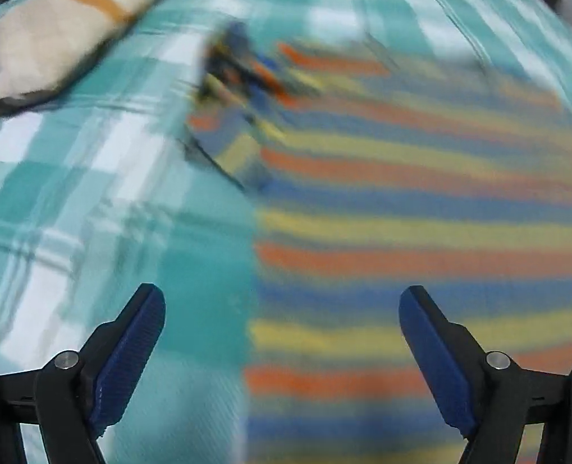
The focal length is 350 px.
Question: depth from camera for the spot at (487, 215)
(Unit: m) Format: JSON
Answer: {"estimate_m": 0.257}

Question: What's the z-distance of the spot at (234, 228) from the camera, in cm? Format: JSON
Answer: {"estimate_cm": 24.4}

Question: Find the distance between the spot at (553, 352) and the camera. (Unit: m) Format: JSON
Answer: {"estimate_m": 0.192}

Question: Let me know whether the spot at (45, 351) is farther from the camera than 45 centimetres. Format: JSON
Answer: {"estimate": false}

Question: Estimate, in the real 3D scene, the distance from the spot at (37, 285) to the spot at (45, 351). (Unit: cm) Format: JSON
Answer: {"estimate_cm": 5.2}

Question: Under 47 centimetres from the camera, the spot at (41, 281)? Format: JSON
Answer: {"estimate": true}

